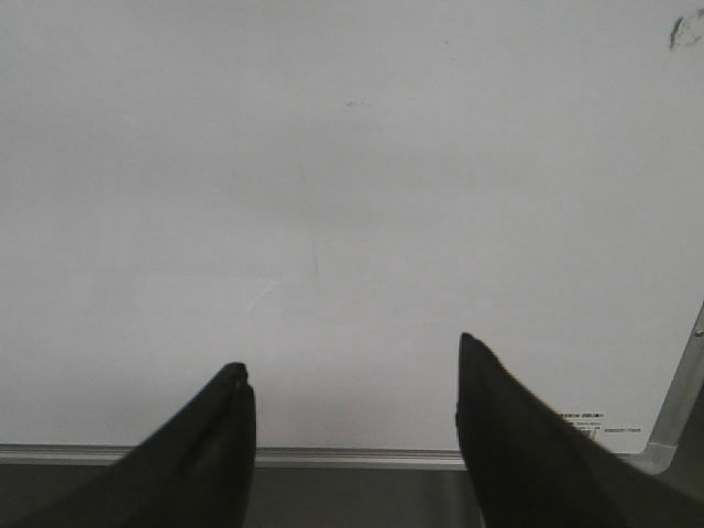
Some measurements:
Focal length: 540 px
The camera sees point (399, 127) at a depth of 283 millimeters.
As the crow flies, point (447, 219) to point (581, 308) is 106 millimeters.
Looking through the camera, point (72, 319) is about 338 millimeters away.
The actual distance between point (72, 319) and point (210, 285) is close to 91 millimeters.
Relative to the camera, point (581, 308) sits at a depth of 335 millimeters.
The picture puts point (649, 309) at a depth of 335 millimeters.
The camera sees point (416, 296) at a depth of 331 millimeters.
